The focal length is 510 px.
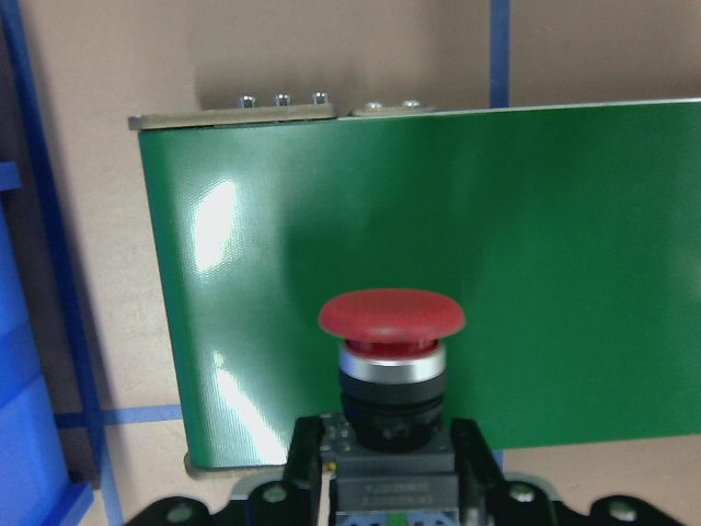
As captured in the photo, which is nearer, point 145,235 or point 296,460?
point 296,460

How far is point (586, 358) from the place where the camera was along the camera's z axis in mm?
229

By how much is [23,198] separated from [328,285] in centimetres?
17.8

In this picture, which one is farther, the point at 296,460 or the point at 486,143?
the point at 486,143

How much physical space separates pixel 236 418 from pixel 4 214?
16.9cm

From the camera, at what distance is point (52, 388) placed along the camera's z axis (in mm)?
295

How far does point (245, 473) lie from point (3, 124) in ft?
0.700

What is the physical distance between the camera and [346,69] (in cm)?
25.8

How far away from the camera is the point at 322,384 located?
8.88 inches

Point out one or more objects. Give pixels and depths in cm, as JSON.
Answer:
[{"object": "red mushroom-capped push button", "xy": [391, 317], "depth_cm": 15.0}]

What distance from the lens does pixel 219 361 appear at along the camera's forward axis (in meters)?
0.220

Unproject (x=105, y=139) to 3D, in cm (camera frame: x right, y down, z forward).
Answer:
(-12.8, -6.5, 26.2)

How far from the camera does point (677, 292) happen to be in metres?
0.223

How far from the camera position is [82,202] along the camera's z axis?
0.885ft

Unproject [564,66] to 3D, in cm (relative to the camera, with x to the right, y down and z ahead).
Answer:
(10.9, -10.3, 26.2)

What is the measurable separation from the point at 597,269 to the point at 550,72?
110 millimetres

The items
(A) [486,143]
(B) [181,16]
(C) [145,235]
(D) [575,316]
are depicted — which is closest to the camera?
(A) [486,143]

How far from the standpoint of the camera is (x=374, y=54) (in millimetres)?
257
